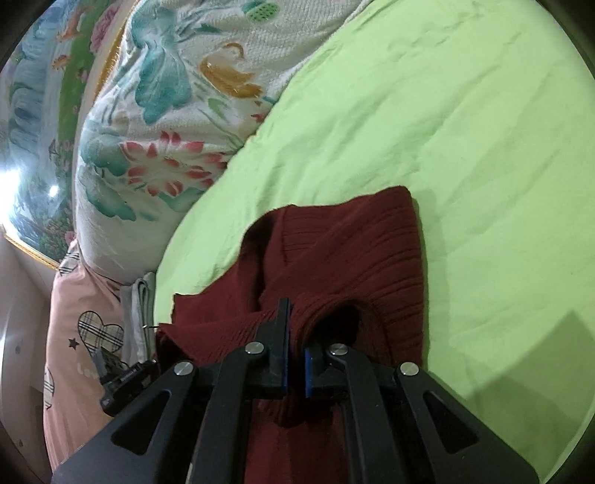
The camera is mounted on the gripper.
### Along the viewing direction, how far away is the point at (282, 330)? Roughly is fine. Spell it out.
Nine centimetres.

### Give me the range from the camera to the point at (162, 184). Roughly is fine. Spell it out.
Forty-two centimetres.

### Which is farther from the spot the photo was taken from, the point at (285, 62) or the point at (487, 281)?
The point at (285, 62).

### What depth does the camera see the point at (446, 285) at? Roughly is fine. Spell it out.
Eight centimetres.

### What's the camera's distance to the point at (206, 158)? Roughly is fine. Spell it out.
Thirty-nine centimetres.

